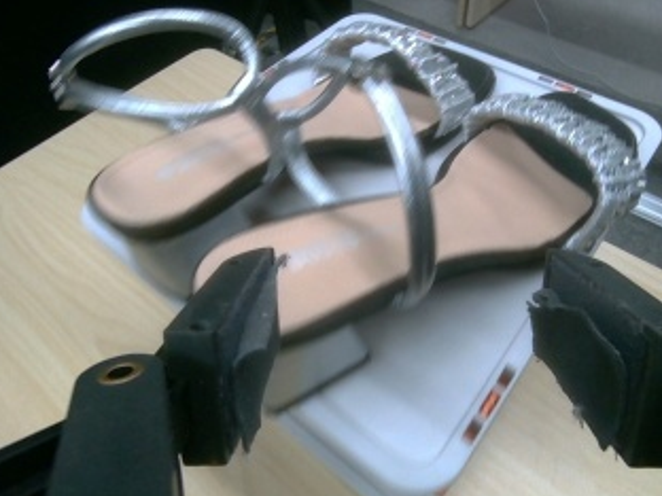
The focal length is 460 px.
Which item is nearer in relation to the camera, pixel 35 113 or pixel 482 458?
pixel 482 458

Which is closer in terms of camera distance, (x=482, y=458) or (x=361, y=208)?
(x=361, y=208)

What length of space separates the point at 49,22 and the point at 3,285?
3.233ft

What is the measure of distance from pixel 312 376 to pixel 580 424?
0.248 metres

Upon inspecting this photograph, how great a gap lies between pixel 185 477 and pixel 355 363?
219 millimetres

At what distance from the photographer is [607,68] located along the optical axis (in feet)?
4.719

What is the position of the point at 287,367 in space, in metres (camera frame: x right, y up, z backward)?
(-0.016, -0.046, -0.180)

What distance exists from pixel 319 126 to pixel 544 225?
0.127 metres

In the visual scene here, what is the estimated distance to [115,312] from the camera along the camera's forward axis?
428 millimetres

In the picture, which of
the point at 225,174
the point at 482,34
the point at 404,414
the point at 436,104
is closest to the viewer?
the point at 404,414

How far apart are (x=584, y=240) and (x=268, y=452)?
26.5cm

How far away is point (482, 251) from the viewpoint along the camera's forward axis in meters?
0.197

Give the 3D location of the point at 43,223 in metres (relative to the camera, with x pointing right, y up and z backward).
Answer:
(-0.298, 0.025, -0.501)

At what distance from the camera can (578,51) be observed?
150.2 cm

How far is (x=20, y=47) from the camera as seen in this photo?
1.160 m

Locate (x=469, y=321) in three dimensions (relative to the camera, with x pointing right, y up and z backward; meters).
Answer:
(0.063, -0.033, -0.202)

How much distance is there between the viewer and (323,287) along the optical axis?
0.174 meters

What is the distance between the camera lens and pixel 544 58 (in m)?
1.499

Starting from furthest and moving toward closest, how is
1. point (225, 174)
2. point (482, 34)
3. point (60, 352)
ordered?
point (482, 34)
point (60, 352)
point (225, 174)

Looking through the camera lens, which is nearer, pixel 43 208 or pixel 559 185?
pixel 559 185

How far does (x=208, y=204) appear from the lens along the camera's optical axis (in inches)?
7.69

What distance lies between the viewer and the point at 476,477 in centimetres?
31.6
